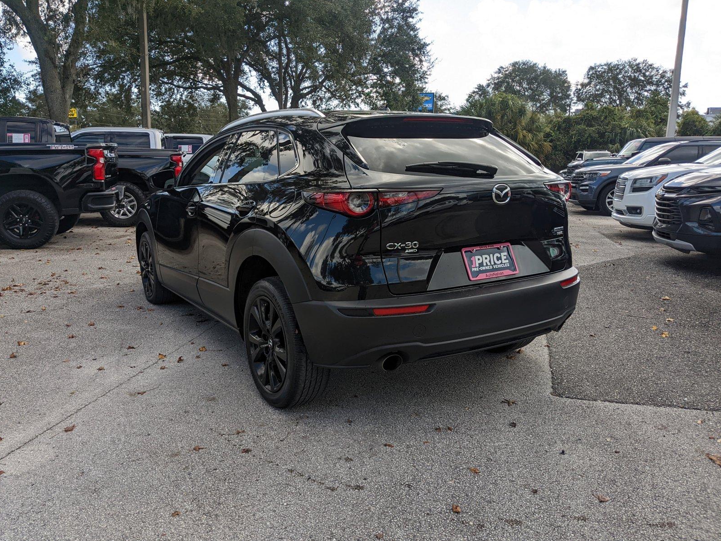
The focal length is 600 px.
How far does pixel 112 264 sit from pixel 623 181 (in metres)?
9.10

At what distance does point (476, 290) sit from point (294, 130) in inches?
58.5

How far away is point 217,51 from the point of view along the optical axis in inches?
928

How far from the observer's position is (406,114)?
3.61 metres

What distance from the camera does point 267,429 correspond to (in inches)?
135

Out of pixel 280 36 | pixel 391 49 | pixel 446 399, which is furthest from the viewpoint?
pixel 391 49

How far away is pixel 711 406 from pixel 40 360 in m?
4.67

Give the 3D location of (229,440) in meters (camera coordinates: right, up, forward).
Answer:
(-0.72, -0.94, 3.31)

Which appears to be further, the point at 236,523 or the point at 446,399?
the point at 446,399

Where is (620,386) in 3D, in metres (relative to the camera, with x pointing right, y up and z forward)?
(1.72, -0.77, 3.97)

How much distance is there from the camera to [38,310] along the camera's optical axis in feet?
19.7

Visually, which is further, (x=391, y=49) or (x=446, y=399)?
(x=391, y=49)

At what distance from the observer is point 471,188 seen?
329cm

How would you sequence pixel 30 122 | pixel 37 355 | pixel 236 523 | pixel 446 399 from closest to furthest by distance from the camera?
pixel 236 523, pixel 446 399, pixel 37 355, pixel 30 122

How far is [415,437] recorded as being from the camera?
10.9ft

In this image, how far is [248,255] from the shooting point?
147 inches

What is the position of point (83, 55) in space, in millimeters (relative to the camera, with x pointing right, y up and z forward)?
(-10058, 7808, 21764)

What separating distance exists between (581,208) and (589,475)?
56.1 feet

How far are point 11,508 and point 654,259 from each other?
328 inches

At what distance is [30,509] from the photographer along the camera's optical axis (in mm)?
2662

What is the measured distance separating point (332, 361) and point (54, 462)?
1.51m

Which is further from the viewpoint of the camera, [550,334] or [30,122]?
[30,122]

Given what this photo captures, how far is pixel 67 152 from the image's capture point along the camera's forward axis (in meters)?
9.40
